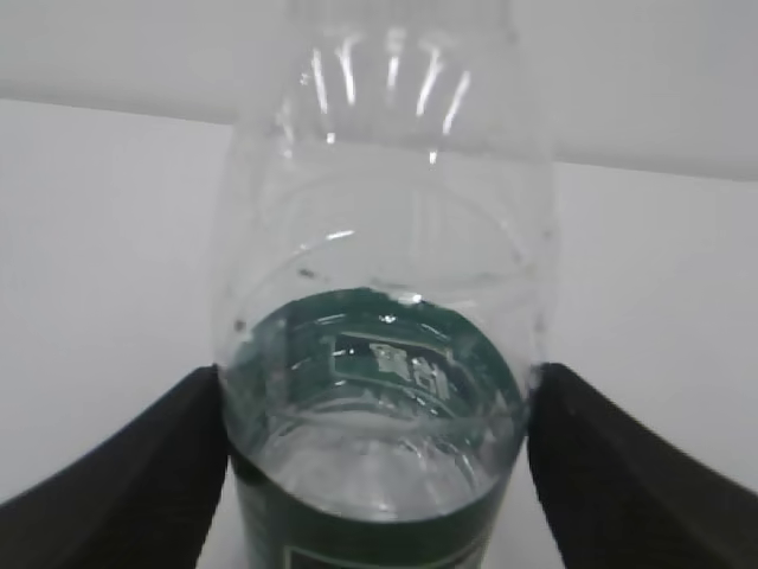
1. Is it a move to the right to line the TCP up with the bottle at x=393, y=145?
yep
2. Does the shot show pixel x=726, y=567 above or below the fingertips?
below
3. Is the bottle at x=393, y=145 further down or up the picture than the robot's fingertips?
up
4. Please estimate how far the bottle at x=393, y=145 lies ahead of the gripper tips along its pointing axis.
about 29.8 centimetres
